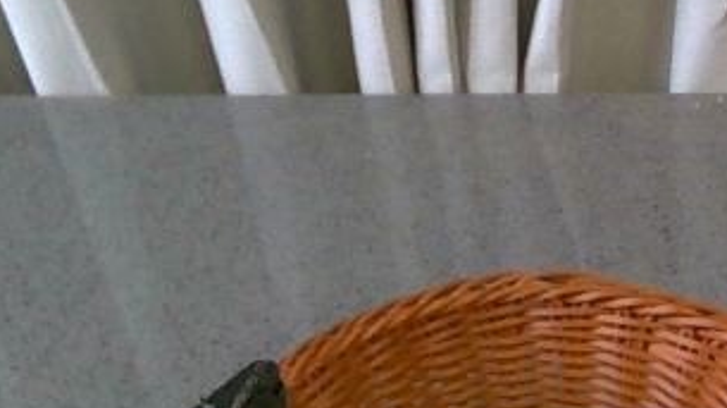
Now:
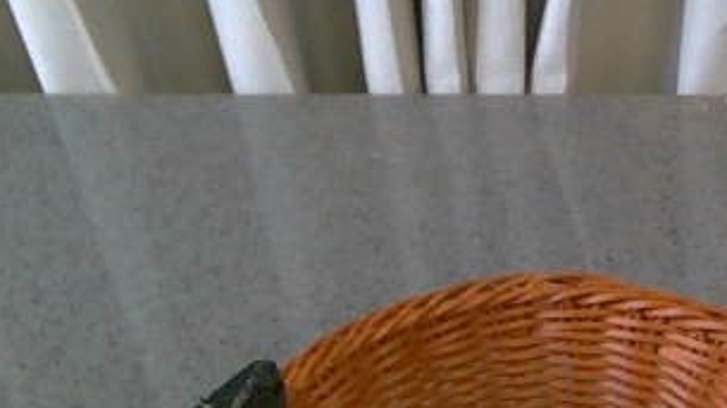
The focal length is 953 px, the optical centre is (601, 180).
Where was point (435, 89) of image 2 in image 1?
[427, 89]
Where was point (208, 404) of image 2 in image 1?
on the gripper
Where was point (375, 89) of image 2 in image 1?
[367, 89]
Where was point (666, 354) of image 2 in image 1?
[656, 351]
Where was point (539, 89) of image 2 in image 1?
[532, 88]
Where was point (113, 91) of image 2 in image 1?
[105, 93]
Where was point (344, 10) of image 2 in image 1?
[336, 11]
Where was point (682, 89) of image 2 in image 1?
[675, 87]
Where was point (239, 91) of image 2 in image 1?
[232, 92]
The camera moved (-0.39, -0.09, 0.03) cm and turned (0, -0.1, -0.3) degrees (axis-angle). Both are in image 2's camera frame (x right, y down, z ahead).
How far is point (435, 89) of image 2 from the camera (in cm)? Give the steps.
Match in image 1: (427, 89)
Lens distortion: small
Corrected for the turn = (427, 89) rotated by (0, 0.1, 0.3) degrees = (429, 88)
Shift in x = 429 − 435 = -6 px, too small to triangulate
Depth ≈ 67.2 cm
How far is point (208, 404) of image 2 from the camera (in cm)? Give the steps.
Match in image 1: it moves with the camera, so can't triangulate
Depth ≈ 8.8 cm
